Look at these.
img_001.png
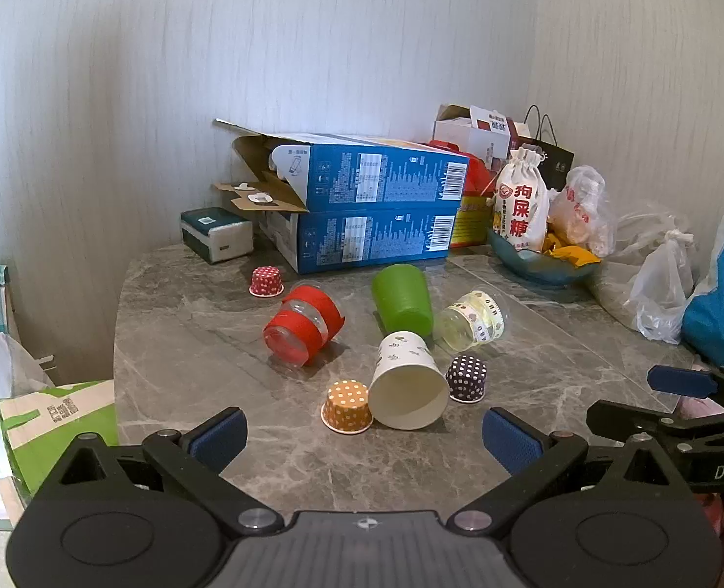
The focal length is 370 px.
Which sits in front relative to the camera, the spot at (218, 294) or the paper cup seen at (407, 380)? paper cup seen at (407, 380)
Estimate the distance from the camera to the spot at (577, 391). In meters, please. 0.372
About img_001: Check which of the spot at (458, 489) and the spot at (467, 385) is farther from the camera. spot at (467, 385)
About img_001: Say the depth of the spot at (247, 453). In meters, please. 0.269
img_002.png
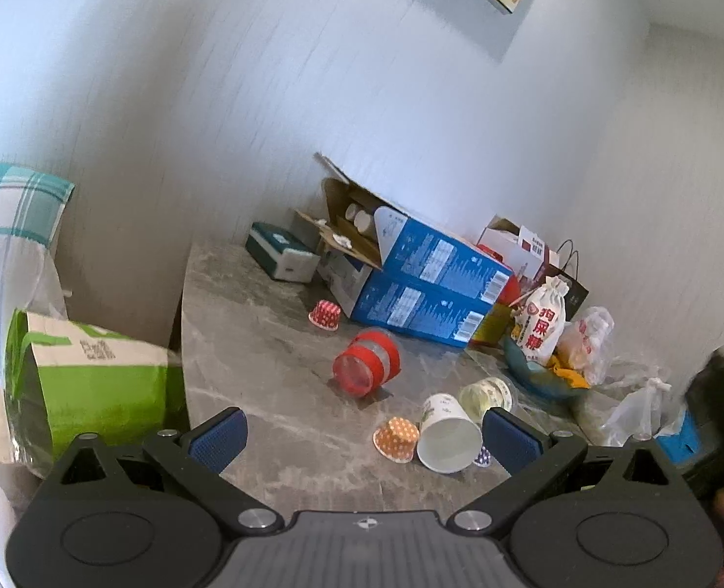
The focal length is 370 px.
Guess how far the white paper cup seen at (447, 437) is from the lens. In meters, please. 0.352
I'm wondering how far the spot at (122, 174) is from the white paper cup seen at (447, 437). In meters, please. 0.700
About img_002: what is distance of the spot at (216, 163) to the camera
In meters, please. 0.641
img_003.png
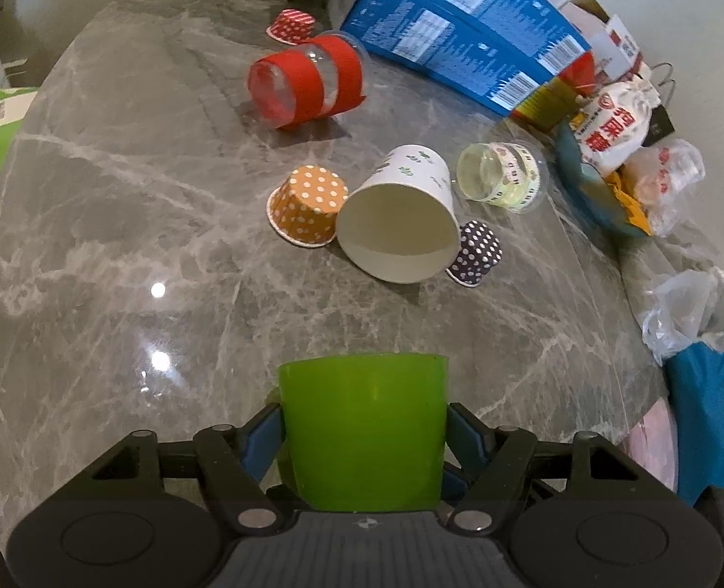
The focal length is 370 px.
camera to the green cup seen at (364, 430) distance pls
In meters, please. 0.114
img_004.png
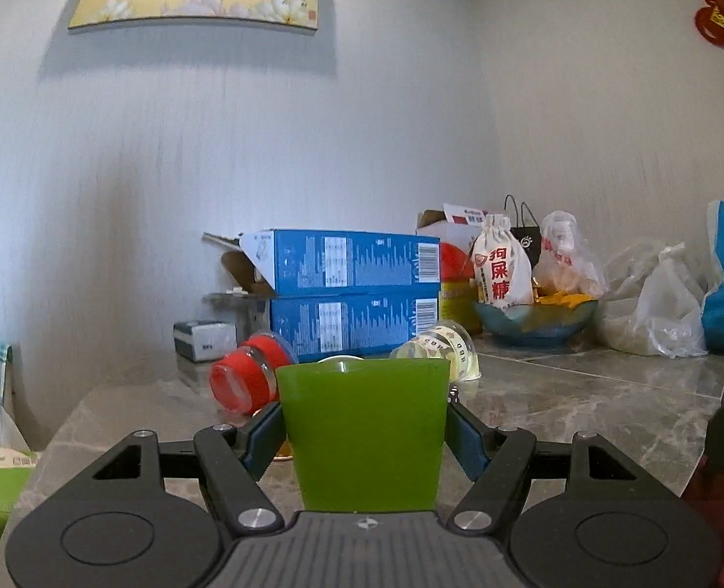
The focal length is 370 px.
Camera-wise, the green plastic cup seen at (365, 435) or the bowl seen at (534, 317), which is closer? green plastic cup
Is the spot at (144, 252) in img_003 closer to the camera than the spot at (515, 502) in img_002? No
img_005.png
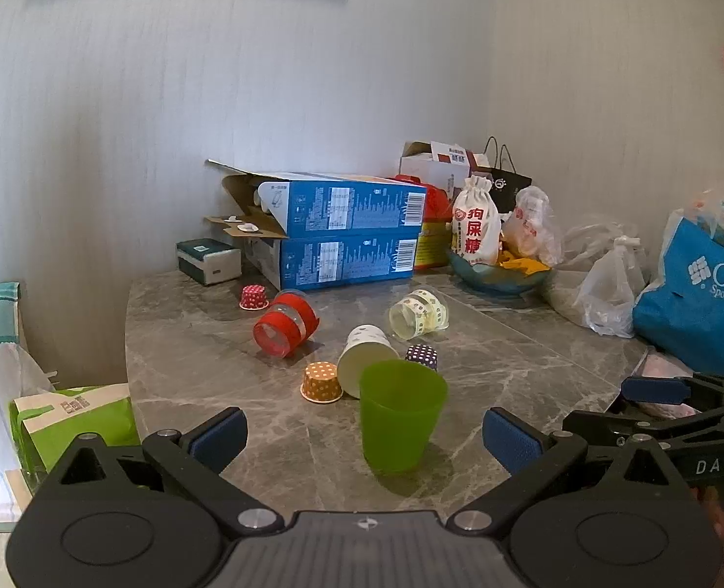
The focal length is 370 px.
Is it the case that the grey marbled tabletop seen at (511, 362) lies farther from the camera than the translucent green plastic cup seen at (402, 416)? Yes
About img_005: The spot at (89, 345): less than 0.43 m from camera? No
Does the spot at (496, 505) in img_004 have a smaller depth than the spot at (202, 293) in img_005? Yes
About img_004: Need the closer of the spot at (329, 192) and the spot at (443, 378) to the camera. spot at (443, 378)
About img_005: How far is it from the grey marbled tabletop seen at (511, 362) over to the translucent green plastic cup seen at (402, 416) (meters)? 0.297
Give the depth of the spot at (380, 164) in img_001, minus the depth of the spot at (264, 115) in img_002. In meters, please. -0.105
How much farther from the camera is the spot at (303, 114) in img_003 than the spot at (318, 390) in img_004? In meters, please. 0.110
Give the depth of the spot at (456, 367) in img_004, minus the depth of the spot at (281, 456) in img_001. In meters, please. 0.102
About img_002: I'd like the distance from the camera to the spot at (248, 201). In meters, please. 0.707
